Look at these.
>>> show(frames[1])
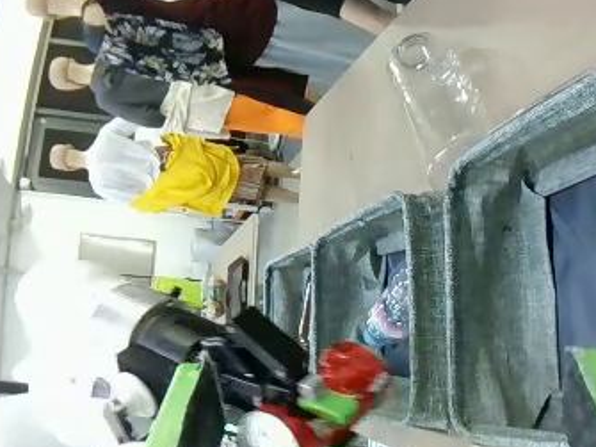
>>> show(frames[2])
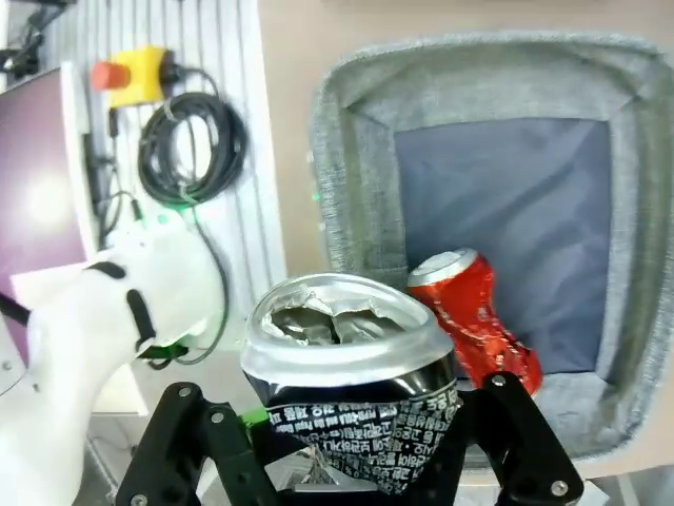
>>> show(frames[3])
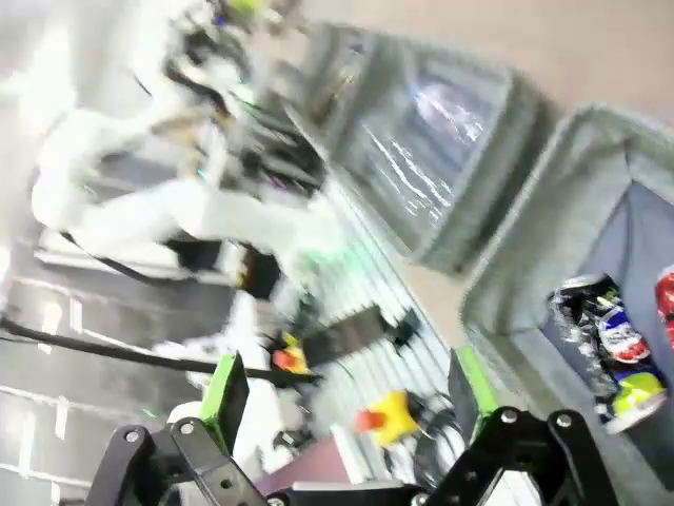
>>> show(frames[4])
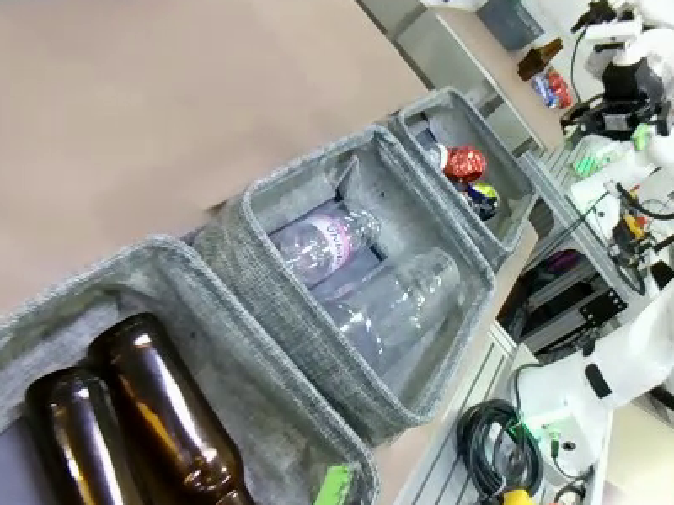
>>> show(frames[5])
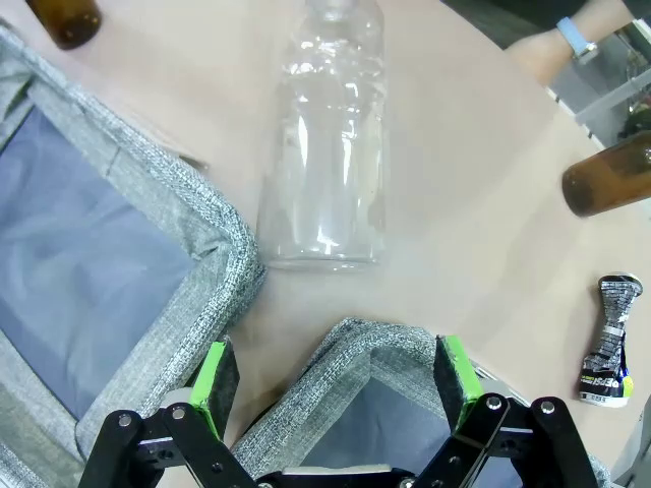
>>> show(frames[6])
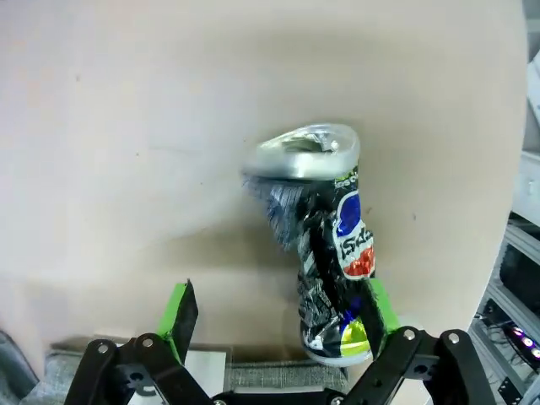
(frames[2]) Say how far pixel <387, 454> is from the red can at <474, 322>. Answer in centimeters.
18
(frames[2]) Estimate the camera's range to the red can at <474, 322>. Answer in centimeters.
25
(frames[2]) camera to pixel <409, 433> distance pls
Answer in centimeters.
9
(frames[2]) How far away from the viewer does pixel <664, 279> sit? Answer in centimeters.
18
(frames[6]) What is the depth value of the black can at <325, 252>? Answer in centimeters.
15
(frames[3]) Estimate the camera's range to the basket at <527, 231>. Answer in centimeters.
30
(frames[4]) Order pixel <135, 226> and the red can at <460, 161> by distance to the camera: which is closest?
pixel <135, 226>
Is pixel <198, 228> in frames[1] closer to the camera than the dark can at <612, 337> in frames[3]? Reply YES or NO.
NO
